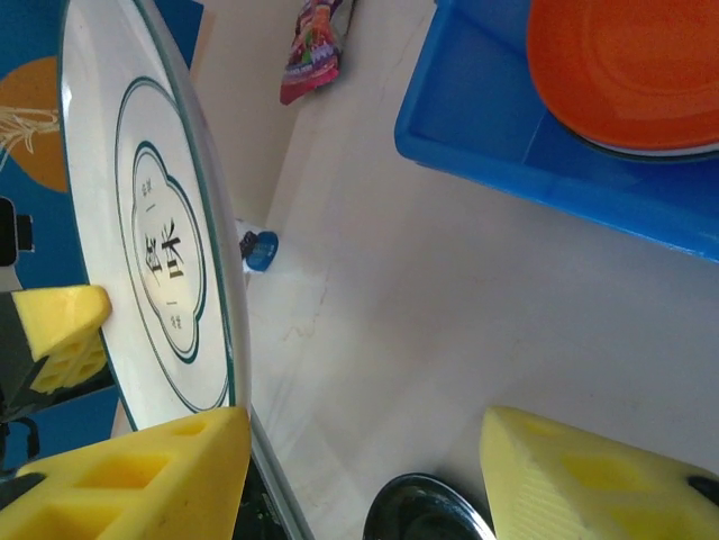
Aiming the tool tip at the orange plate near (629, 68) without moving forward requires 0.12 meters to the right and 0.06 meters up.
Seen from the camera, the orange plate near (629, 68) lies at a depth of 0.20 meters.
